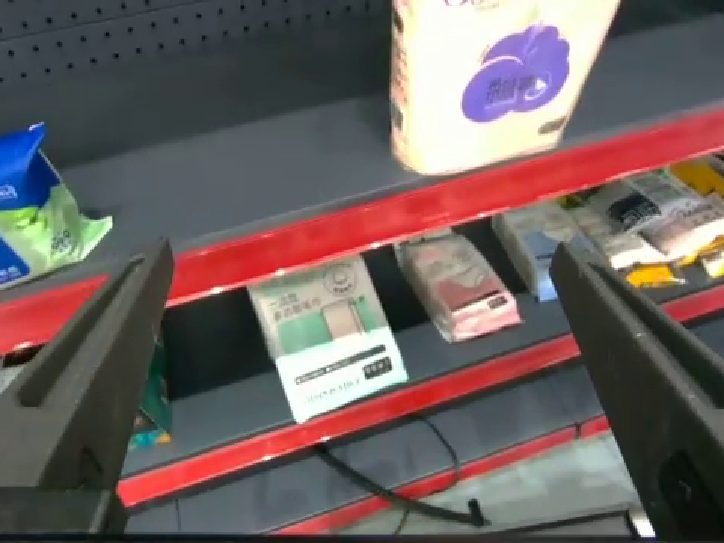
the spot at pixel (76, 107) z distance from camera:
49.0 centimetres
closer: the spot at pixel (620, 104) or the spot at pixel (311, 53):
The spot at pixel (620, 104)
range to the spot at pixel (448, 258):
82.1 centimetres
